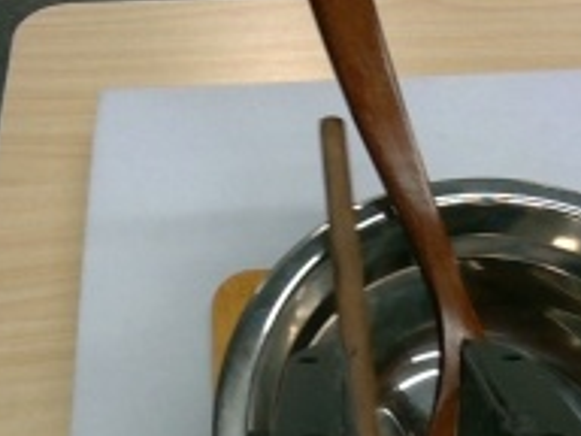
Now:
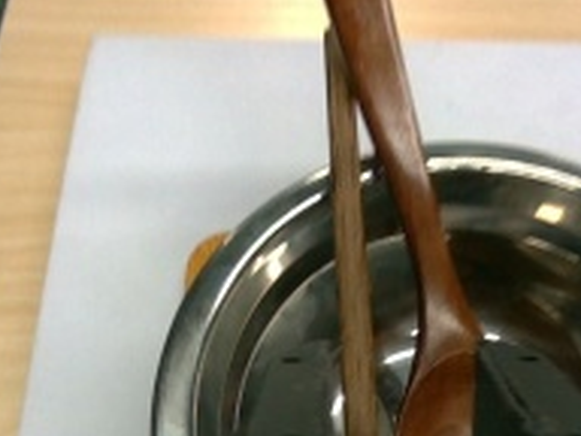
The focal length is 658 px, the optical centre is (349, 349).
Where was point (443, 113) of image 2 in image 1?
[436, 145]
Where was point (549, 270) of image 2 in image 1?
[557, 292]
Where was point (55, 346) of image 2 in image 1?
[94, 390]
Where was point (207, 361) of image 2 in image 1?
[255, 397]
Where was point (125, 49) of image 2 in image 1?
[131, 102]
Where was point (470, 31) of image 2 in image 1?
[452, 64]
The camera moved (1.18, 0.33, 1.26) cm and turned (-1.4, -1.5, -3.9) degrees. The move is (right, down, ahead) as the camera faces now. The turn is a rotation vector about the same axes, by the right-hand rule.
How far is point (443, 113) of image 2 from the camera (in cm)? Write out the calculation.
Same point in image 1: (436, 145)
Lens distortion: small
Corrected for the turn = (436, 145) rotated by (1.4, 1.5, 3.9) degrees = (469, 133)
Disparity in x = 469 - 443 = 26 px
Pixels from centre = 469 - 349 = 120 px
Depth = (focal length × move right - pixels from centre × move ahead) / disparity = (658 × 1.18 - 120 × 1.26) / 26 = (776.44 - 151.2) / 26 = 625.24 / 26 = 24.0 cm
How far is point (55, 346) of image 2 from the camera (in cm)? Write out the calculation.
Same point in image 1: (94, 390)
Lens distortion: small
Corrected for the turn = (94, 390) rotated by (1.4, 1.5, 3.9) degrees = (112, 357)
Disparity in x = 112 - 55 = 57 px
Pixels from centre = 112 - 349 = -237 px
Depth = (focal length × move right - pixels from centre × move ahead) / disparity = (658 × 1.18 - (-237) × 1.26) / 57 = (776.44 - (-298.62)) / 57 = 1075.06 / 57 = 18.9 cm
